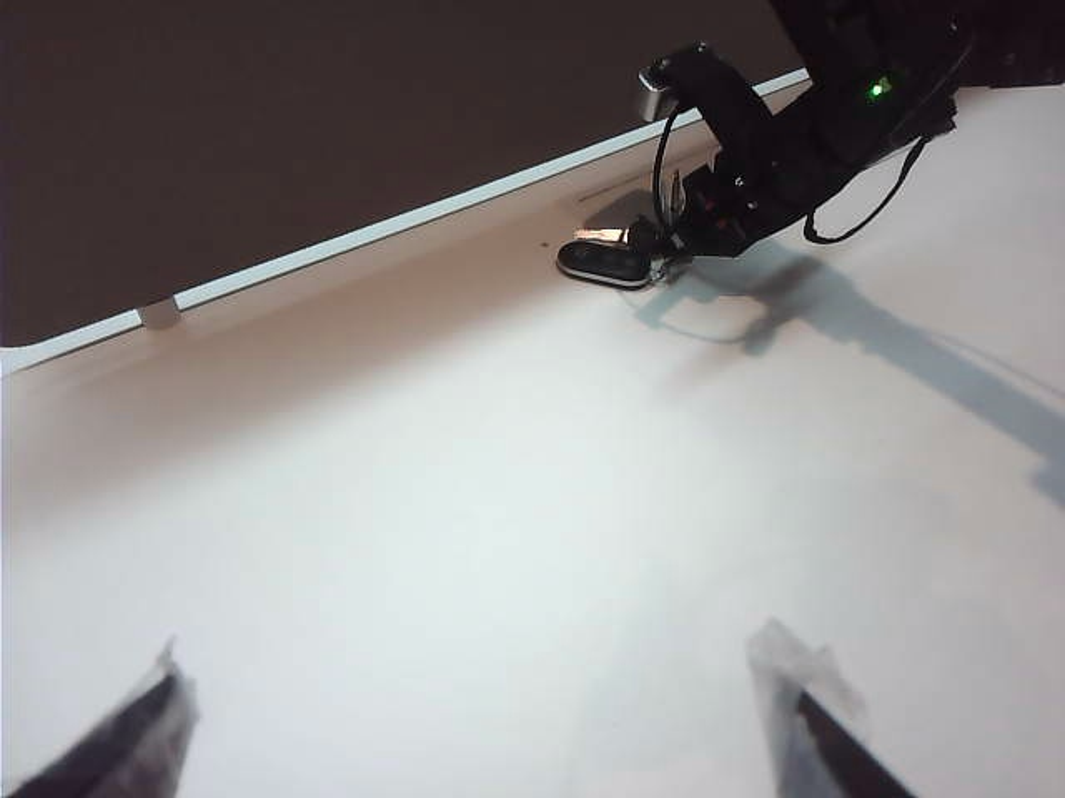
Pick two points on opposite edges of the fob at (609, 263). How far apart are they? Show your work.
True span ≈ 6.9 cm
Endpoints: (557, 255), (649, 270)
Span in the image = √((649 - 557)² + (270 - 255)²) = 93 px
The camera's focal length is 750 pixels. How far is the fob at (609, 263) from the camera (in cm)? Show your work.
Depth = focal length · true span / span in the image = 750 · 6.9 / 93 = 55.6 cm
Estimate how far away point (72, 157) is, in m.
0.399
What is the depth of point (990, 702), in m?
0.337
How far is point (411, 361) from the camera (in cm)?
48.3
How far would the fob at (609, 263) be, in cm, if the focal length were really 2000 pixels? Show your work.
Depth = focal length · true span / span in the image = 2000 · 6.9 / 93 = 148.4 cm
